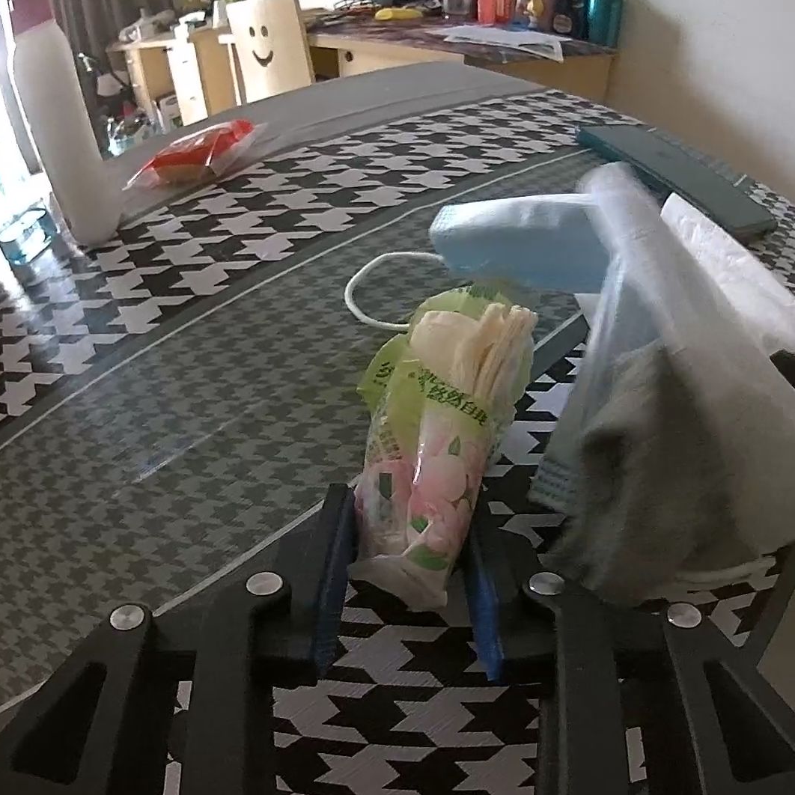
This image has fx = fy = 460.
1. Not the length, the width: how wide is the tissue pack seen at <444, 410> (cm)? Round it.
3 cm
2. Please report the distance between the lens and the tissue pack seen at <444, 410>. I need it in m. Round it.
0.10 m
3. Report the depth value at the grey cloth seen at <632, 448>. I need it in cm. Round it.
8 cm
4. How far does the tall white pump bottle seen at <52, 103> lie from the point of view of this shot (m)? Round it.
0.16 m
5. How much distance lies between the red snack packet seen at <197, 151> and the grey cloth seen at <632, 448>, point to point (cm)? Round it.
30 cm
